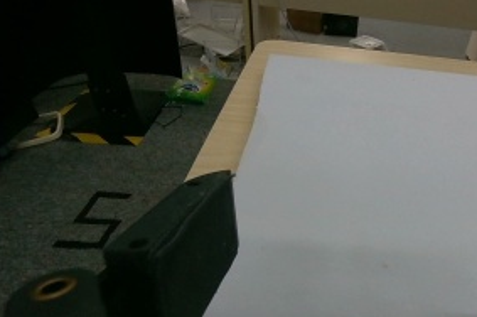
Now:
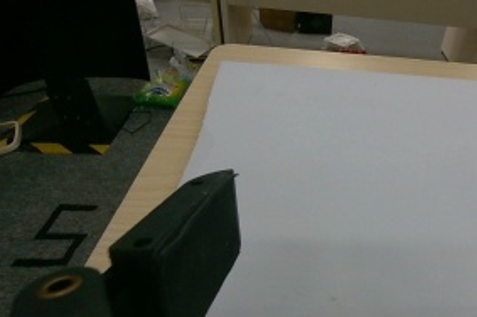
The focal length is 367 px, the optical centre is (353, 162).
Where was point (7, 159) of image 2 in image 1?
[50, 147]
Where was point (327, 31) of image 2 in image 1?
[353, 33]
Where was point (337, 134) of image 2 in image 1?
[381, 123]
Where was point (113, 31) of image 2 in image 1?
[152, 28]
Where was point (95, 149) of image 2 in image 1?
[129, 140]
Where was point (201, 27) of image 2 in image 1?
[231, 27]
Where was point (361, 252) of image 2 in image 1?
[408, 228]
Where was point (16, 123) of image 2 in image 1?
[58, 114]
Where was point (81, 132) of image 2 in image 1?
[117, 124]
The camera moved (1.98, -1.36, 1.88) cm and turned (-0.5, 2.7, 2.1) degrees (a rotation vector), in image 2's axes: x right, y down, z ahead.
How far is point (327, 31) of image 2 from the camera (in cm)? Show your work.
Same point in image 1: (353, 33)
Lens distortion: small
Without the rotation = (353, 33) rotated by (0.5, -2.7, -2.1) degrees = (331, 30)
Shift in x = 331 - 327 = 4 px, too small to triangulate
Depth by eye: about 226.8 cm
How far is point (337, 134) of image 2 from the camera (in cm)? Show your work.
Same point in image 1: (381, 123)
Lens distortion: small
Without the rotation = (381, 123) rotated by (0.5, -2.7, -2.1) degrees = (362, 119)
Shift in x = 362 - 337 = 25 px
Pixels from centre = 362 - 353 = 9 px
Depth = (focal length * move right - pixels from centre * move ahead) / shift = (367 * 1.98 - 9 * 1.88) / 25 = (726.66 - 16.92) / 25 = 709.74 / 25 = 28.4 cm
